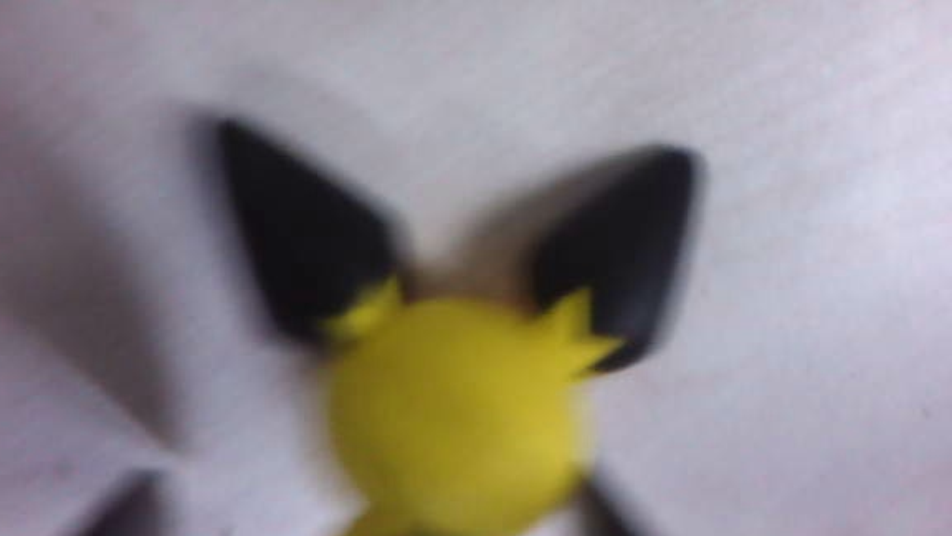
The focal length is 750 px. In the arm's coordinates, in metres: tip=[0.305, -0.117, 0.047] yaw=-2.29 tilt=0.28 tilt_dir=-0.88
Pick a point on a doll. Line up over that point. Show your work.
Doll: pixel (456, 422)
Going straight down, the gripper lands at: (363, 486)
Error right in the image ≈ 0.010 m
Error up in the image ≈ 0.014 m
Image right, in the arm's axes = (cos(yaw), sin(yaw)) = (cos(-2.29), sin(-2.29)) = (-0.659, -0.752)
Image up, in the arm's axes = (-sin(yaw), cos(yaw)) = (0.752, -0.659)
Move = error right · image right + error up · image up = 0.010 · (-0.659, -0.752) + 0.014 · (0.752, -0.659) = (0.004, -0.017) m
Goal = tip + move = (0.305, -0.117) + (0.004, -0.017) = (0.309, -0.134) m
Length of the move = √(0.004² + (-0.017)²) = 0.017 m
Lined up already (within 0.02 m)? 0.017 < 0.02, so yes
